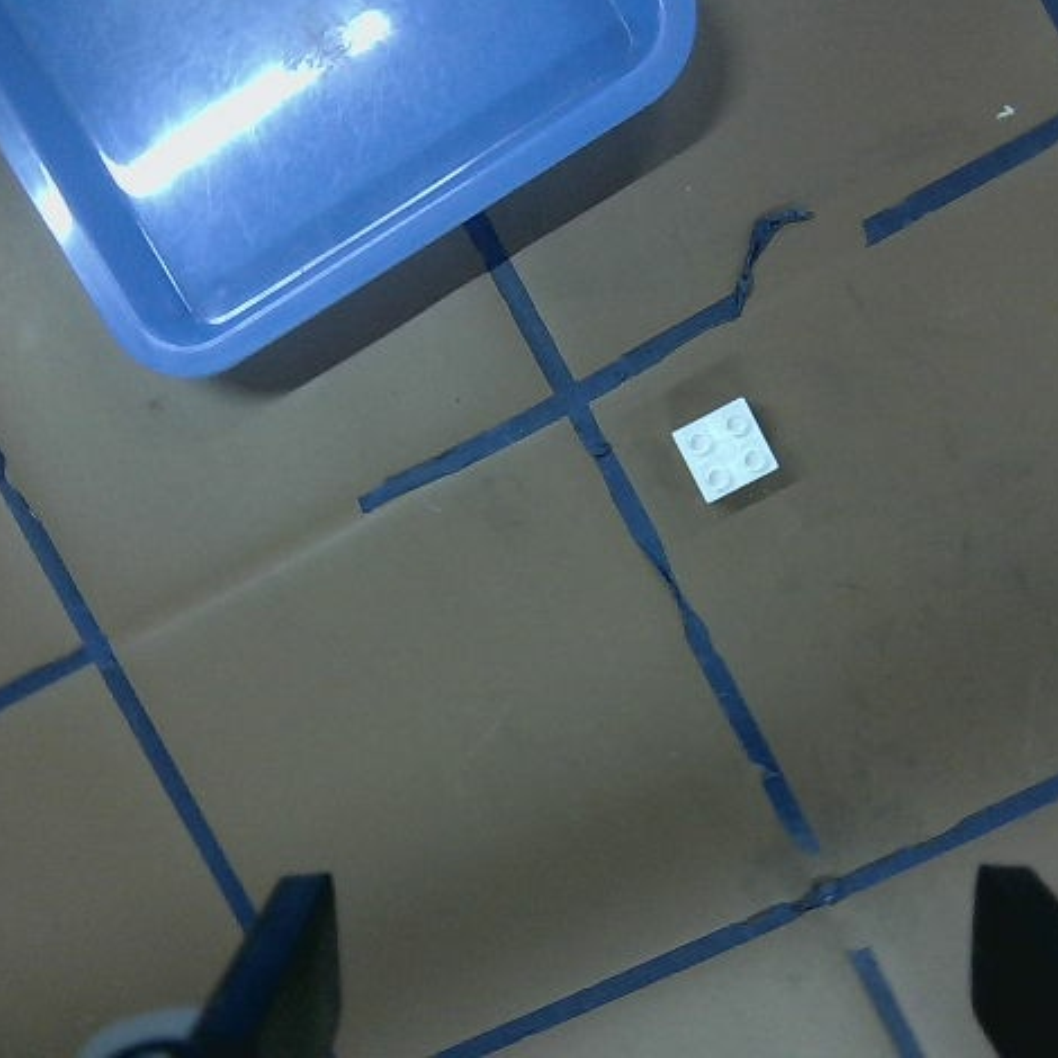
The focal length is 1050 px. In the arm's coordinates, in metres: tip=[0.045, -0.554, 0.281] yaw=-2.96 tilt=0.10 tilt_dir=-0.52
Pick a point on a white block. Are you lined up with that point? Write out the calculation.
White block: at (725, 449)
Spot straight below the gripper: (653, 622)
Error right in the image: about 0.030 m
Error up in the image: about 0.072 m
Image right, in the arm's axes = (cos(yaw), sin(yaw)) = (cos(-2.96), sin(-2.96)) = (-0.984, -0.181)
Image up, in the arm's axes = (-sin(yaw), cos(yaw)) = (0.181, -0.984)
Move = error right * image right + error up * image up = 0.030 * (-0.984, -0.181) + 0.072 * (0.181, -0.984) = (-0.016, -0.076) m
Target = tip + move = (0.045, -0.554) + (-0.016, -0.076) = (0.029, -0.630) m
Distance to move = sqrt((-0.016)^2 + (-0.076)^2) = 0.078 m
Lined up (within 0.02 m)? 0.078 >= 0.02, so no
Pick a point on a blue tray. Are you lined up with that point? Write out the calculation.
Blue tray: at (230, 147)
Spot straight below the gripper: (653, 622)
Error right in the image: about -0.171 m
Error up in the image: about 0.203 m
Image right, in the arm's axes = (cos(yaw), sin(yaw)) = (cos(-2.96), sin(-2.96)) = (-0.984, -0.181)
Image up, in the arm's axes = (-sin(yaw), cos(yaw)) = (0.181, -0.984)
Move = error right * image right + error up * image up = -0.171 * (-0.984, -0.181) + 0.203 * (0.181, -0.984) = (0.205, -0.169) m
Target = tip + move = (0.045, -0.554) + (0.205, -0.169) = (0.250, -0.723) m
Distance to move = sqrt(0.205^2 + (-0.169)^2) = 0.266 m
Lined up (within 0.02 m)? 0.266 >= 0.02, so no
